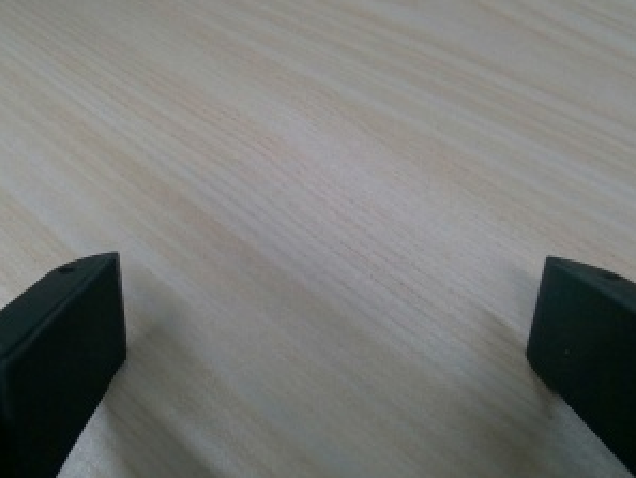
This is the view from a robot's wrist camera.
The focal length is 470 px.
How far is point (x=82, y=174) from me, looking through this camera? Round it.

It's about 12cm away.

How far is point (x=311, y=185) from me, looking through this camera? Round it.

It's about 12cm away.

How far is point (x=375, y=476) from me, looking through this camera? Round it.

It's about 9cm away.

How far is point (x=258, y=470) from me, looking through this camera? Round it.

It's about 9cm away.

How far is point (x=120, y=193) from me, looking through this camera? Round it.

It's about 11cm away.

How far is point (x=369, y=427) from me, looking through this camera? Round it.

It's about 9cm away.

